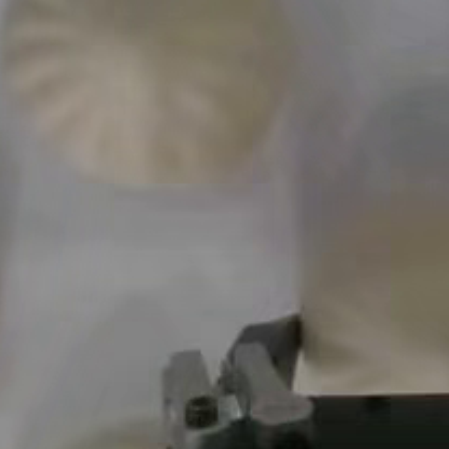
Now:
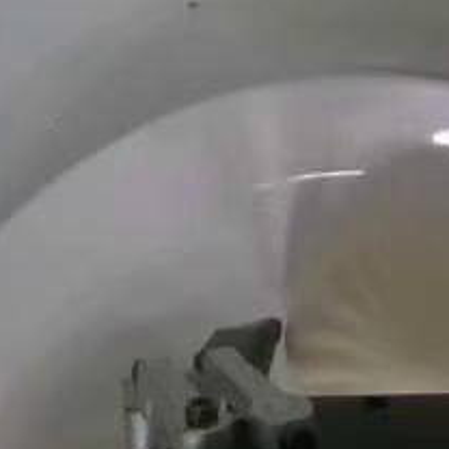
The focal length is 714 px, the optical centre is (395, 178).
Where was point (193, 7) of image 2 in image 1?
out of view
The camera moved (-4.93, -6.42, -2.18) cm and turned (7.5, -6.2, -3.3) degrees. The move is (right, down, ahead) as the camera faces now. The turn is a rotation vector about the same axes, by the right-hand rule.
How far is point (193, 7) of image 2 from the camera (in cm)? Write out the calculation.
In image 1: out of view, so can't triangulate
Depth ≈ 24.9 cm
